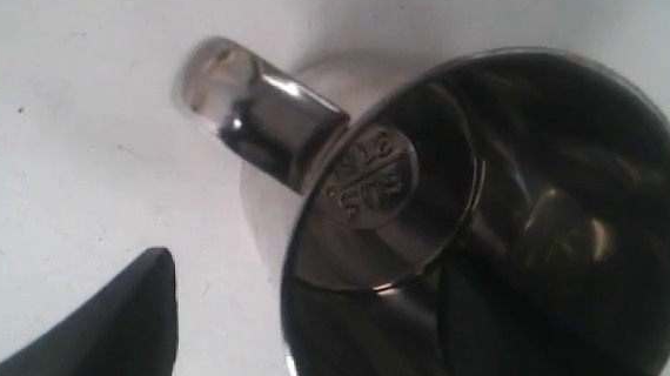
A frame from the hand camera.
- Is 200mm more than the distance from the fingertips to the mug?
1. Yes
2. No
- 1
